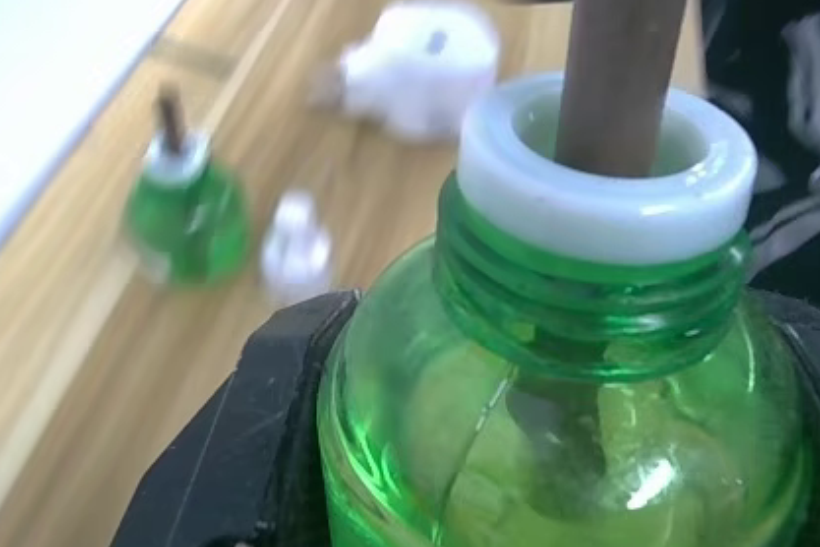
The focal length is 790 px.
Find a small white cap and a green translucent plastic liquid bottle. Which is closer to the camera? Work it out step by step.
Small white cap: at (295, 239), depth ~ 28.2 cm
Green translucent plastic liquid bottle: at (565, 508), depth ~ 6.1 cm
Comparison: 6.1 < 28.2
Closer to the camera: green translucent plastic liquid bottle
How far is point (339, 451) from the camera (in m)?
0.07
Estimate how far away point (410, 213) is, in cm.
34.2
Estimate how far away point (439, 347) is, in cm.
6.5
